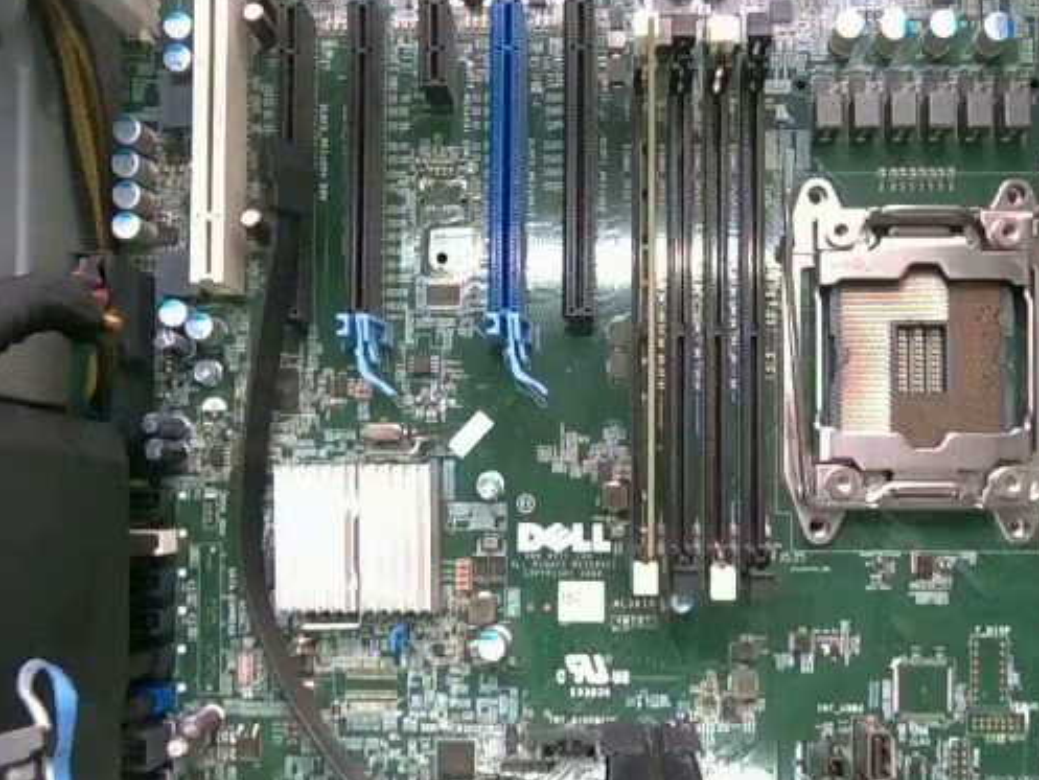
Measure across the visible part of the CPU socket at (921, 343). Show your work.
Physical span ≈ 8.5 cm
Endpoints: (919, 510), (923, 205)
Apparent span = √((923 - 919)² + (510 - 205)²) = 305 px
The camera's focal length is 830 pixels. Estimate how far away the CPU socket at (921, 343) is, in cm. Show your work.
Distance from the camera = focal length × physical span / apparent span = 830 × 8.5 / 305 = 23.1 cm
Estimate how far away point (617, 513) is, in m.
0.237
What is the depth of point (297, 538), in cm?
23.2
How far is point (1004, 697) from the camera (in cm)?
23.3
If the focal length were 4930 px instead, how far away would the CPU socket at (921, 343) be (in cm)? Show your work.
Distance from the camera = focal length × physical span / apparent span = 4930 × 8.5 / 305 = 137.4 cm
